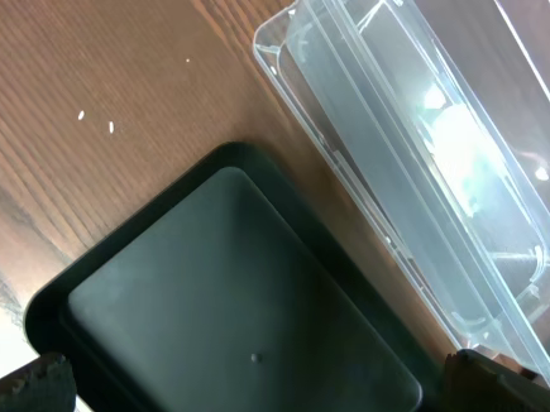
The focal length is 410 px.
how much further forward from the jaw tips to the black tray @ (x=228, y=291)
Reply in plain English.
Approx. 0.181 m.
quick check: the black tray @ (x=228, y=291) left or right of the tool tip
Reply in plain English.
Looks like left.
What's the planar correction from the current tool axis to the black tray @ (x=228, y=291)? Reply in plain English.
You'd move 0.021 m left and 0.103 m down.
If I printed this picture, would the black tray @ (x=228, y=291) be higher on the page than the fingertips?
Yes.
